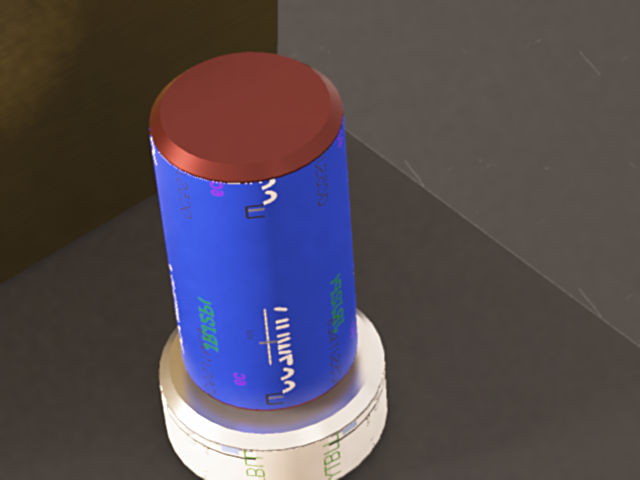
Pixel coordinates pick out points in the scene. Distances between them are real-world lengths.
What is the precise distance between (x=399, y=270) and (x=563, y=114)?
1488mm

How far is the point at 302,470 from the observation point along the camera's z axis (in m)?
0.82

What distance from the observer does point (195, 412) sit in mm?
817

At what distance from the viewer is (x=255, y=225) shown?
74.5 cm

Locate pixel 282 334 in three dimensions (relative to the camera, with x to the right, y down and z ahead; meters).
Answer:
(-0.013, 0.033, 0.783)

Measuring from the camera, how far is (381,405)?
836mm

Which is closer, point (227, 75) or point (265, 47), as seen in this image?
point (227, 75)

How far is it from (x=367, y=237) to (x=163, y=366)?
0.13 meters

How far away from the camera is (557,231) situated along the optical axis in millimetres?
2249

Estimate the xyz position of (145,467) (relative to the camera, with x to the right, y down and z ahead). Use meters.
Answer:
(-0.066, 0.087, 0.845)

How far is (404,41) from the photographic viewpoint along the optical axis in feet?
8.14

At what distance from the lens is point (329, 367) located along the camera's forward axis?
0.81 metres

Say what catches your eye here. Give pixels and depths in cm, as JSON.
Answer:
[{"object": "can", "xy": [257, 228], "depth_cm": 74.6}]

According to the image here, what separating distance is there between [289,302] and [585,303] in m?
1.43

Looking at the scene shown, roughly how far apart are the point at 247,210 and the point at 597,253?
4.969 feet

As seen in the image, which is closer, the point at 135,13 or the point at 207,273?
the point at 207,273

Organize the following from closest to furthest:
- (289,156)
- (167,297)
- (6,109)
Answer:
1. (289,156)
2. (6,109)
3. (167,297)

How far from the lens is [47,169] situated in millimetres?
891
